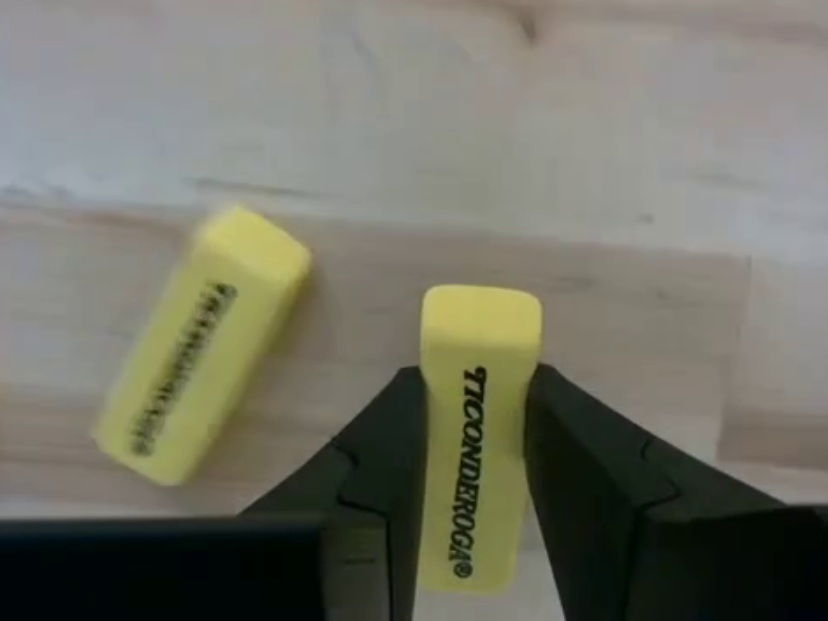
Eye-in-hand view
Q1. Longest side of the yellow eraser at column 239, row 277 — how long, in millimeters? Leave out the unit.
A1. 59

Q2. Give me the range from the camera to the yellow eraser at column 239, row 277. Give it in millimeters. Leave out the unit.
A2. 112

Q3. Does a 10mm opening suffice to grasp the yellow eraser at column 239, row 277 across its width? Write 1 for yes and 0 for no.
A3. 0

